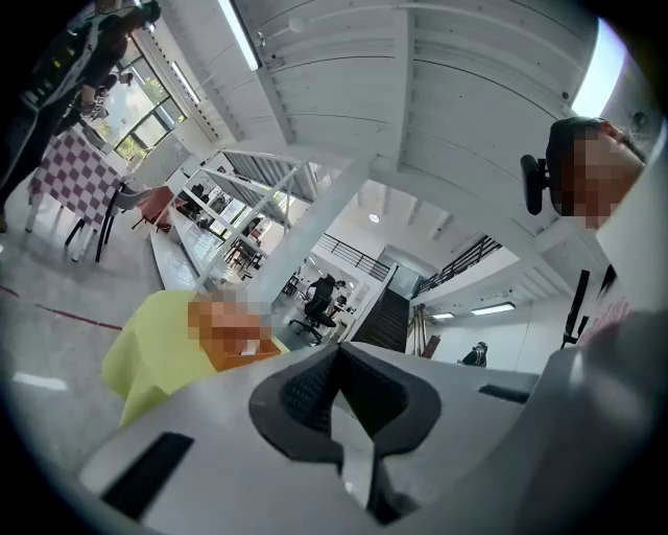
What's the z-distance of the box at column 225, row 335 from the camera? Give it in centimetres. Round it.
39cm.
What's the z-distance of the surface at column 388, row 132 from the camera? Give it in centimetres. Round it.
150cm.
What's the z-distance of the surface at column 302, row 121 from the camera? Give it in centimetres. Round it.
199cm.
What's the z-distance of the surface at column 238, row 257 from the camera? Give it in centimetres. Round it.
429cm.
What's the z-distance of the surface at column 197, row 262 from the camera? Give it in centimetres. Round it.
111cm.
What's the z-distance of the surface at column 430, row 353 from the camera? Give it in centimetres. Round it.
266cm.
